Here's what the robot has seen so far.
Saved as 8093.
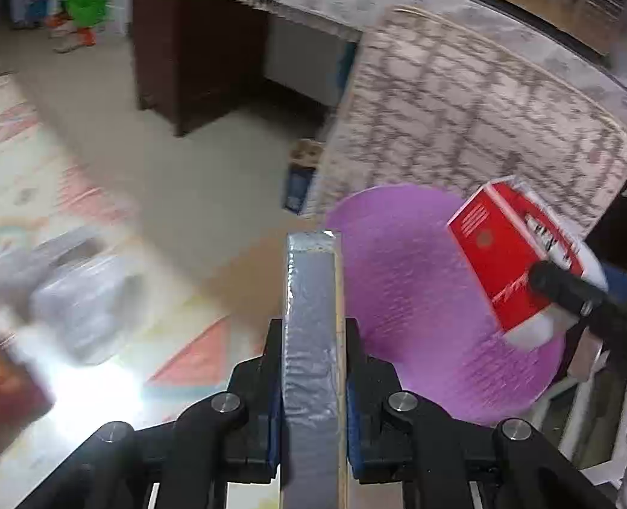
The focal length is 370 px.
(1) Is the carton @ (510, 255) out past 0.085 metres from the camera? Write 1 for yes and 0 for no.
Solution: 1
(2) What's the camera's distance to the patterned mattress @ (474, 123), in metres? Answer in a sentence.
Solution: The distance from the camera to the patterned mattress @ (474, 123) comes out to 0.433 metres.
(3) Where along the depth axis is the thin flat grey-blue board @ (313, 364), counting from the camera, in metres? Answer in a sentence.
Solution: The picture puts the thin flat grey-blue board @ (313, 364) at a depth of 0.094 metres.
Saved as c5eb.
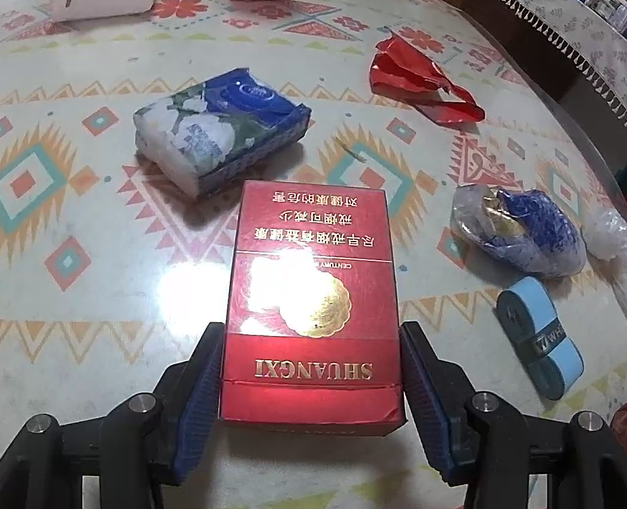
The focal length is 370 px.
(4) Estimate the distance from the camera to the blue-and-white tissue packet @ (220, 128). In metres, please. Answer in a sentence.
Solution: In camera coordinates, the blue-and-white tissue packet @ (220, 128) has a depth of 0.151 metres.
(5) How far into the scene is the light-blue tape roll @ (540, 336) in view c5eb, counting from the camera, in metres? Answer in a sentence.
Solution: The estimated depth of the light-blue tape roll @ (540, 336) in view c5eb from the camera is 0.152 metres.
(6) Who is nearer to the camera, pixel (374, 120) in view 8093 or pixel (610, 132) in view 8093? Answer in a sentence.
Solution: Of pixel (610, 132) in view 8093 and pixel (374, 120) in view 8093, the one nearer the lens is pixel (610, 132) in view 8093.
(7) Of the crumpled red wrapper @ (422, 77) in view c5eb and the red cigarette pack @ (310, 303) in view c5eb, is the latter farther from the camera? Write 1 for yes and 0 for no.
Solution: 0
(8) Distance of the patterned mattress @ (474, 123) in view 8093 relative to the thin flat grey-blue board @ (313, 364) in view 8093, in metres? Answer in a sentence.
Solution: Measured point to point, the thin flat grey-blue board @ (313, 364) in view 8093 and the patterned mattress @ (474, 123) in view 8093 are 0.447 metres apart.
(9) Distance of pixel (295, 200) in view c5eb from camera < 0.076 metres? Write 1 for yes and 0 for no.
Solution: 0
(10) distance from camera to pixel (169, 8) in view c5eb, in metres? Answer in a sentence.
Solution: Pixel (169, 8) in view c5eb appears at a camera distance of 0.255 metres.
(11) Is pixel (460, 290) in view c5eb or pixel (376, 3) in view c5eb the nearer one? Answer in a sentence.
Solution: From the camera's viewpoint, the closer of pixel (460, 290) in view c5eb and pixel (376, 3) in view c5eb is pixel (460, 290) in view c5eb.
